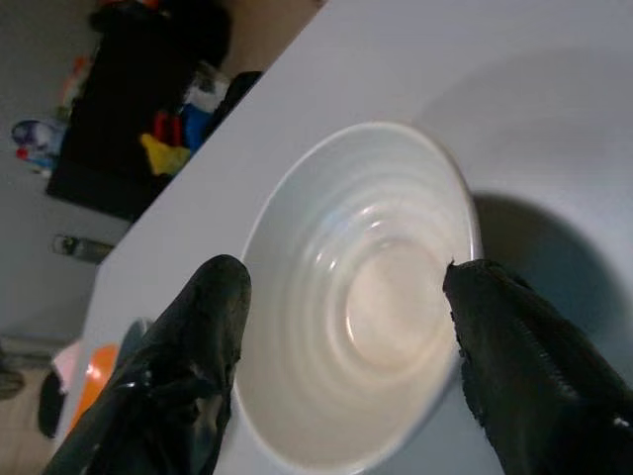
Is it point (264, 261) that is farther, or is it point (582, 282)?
point (264, 261)

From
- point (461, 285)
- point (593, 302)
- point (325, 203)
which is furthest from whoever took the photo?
point (325, 203)

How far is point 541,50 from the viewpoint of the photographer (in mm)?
219

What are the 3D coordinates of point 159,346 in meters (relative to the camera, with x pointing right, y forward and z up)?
(-0.026, 0.066, -0.019)

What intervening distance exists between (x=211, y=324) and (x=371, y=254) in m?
0.168

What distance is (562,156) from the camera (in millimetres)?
188

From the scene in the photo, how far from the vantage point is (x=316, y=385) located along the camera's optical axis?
0.696 feet

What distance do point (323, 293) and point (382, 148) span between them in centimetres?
9.5

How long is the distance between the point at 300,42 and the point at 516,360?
47.6cm

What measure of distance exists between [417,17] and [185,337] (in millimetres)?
327

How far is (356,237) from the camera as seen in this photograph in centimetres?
23.8

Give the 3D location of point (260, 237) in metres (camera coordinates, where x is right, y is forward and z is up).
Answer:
(-0.033, 0.239, -0.003)

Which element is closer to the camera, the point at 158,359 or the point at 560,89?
the point at 158,359

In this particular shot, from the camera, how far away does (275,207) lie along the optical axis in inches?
9.34

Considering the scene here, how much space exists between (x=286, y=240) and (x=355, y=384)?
0.090 metres

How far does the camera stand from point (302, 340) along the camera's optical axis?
231mm

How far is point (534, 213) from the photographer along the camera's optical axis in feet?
0.624

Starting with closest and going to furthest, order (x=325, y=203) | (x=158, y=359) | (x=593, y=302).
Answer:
1. (x=158, y=359)
2. (x=593, y=302)
3. (x=325, y=203)

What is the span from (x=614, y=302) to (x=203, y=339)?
0.162m

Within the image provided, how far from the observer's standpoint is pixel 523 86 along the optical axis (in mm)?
219

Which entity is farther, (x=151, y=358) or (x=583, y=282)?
(x=583, y=282)

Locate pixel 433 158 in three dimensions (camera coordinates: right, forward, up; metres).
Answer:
(0.049, 0.167, 0.031)

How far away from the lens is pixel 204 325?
0.243ft
